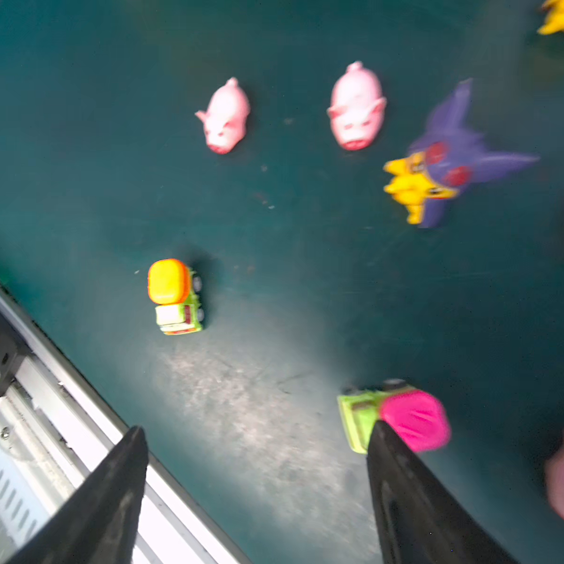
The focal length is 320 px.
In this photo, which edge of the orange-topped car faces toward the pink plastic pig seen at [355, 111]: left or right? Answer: right
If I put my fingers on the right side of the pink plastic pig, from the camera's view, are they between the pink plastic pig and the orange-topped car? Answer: no
